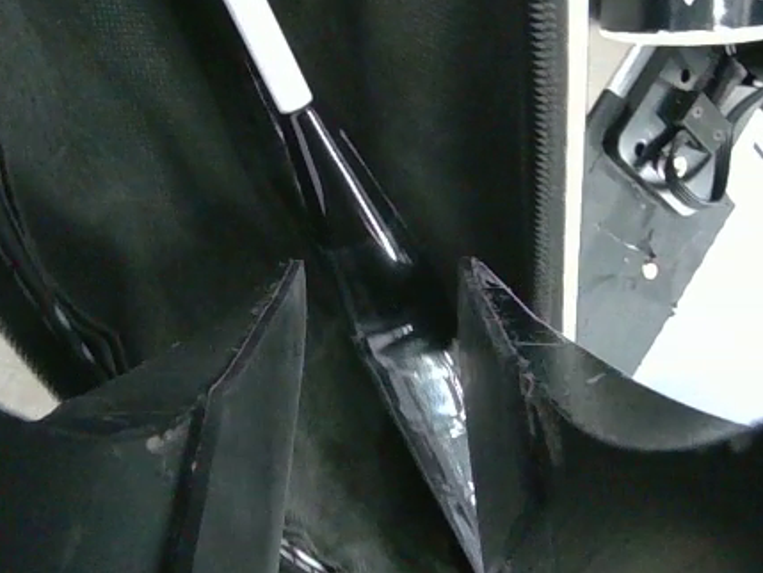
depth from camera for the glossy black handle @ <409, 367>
about 15.3 cm

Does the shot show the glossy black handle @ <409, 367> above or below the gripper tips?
below

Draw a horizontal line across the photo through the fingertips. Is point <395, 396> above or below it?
below

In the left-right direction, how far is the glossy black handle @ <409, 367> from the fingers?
0.7 cm right

